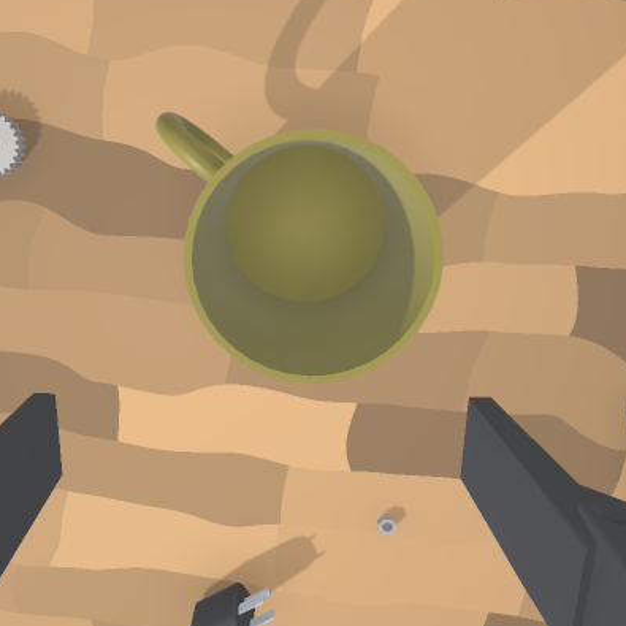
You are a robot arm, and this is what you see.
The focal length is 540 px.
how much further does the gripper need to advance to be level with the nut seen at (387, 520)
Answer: 169 mm
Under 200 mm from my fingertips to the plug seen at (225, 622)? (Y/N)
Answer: N
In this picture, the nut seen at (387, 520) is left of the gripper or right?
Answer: right
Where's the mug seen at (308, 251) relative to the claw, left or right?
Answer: right
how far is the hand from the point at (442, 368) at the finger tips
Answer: 213 mm
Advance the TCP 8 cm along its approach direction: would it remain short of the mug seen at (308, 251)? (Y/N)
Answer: Y
